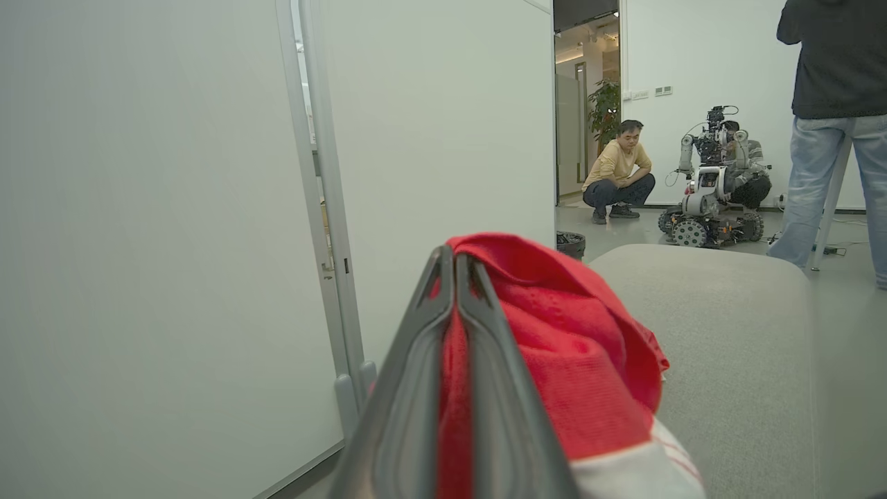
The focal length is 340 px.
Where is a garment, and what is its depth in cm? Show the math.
Pixel: (601, 195)
Edges: (583, 199), (651, 190)
Apparent size = sqrt((651 - 583)^2 + (199 - 190)^2) = 69 px
Real size: about 64.6 cm
Depth = focal length * real size / apparent size = 340 * 64.6 / 69 = 318.3 cm
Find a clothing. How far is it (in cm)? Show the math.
Pixel: (614, 163)
Edges: (604, 147), (618, 179)
Apparent size = sqrt((618 - 604)^2 + (179 - 147)^2) = 35 px
Real size: about 32.7 cm
Depth = focal length * real size / apparent size = 340 * 32.7 / 35 = 317.7 cm
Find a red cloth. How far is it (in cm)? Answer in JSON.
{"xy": [590, 351], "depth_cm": 7.8}
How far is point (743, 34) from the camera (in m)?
2.96
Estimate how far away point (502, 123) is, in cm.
113.0
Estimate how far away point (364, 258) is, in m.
0.80
